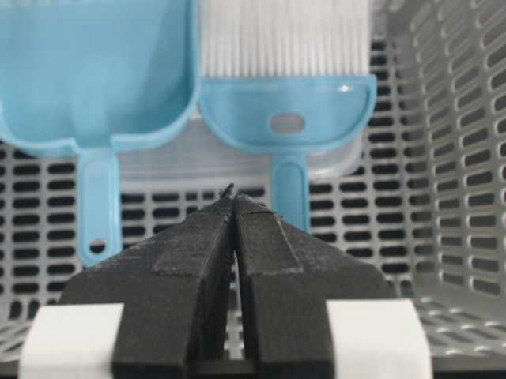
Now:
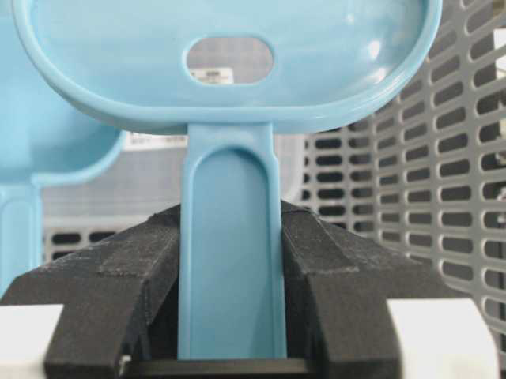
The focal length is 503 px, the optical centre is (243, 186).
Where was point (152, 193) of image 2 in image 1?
[220, 161]
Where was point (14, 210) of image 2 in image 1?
[94, 170]
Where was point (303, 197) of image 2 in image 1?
[360, 175]
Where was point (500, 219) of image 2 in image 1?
out of view
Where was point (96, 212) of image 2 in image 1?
[166, 179]
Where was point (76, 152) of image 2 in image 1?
[149, 120]
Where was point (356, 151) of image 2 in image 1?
[411, 129]
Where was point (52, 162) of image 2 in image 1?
[127, 129]
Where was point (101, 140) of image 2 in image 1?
[172, 109]
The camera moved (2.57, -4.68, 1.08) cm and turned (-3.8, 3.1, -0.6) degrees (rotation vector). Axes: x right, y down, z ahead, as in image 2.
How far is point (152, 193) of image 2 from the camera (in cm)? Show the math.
Match in image 1: (220, 161)
Lens distortion: small
Without the rotation = (220, 161) rotated by (3.8, -3.1, 0.6) degrees = (193, 127)
Disparity in y = 127 - 193 = -66 px
Pixels from centre = 127 - 186 = -59 px
Depth = (focal length * move down - pixels from centre * move ahead) / disparity = (503 * (-4.68) - (-59) * 1.08) / (-66) = (-2354.04 - (-63.72)) / (-66) = -2290.32 / (-66) = 34.7 cm
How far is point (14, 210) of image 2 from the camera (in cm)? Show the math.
Match in image 1: (94, 170)
Lens distortion: small
Without the rotation = (94, 170) rotated by (3.8, -3.1, 0.6) degrees = (63, 134)
Disparity in y = 134 - 210 = -76 px
Pixels from centre = 134 - 186 = -52 px
Depth = (focal length * move down - pixels from centre * move ahead) / disparity = (503 * (-4.68) - (-52) * 1.08) / (-76) = (-2354.04 - (-56.16)) / (-76) = -2297.88 / (-76) = 30.2 cm
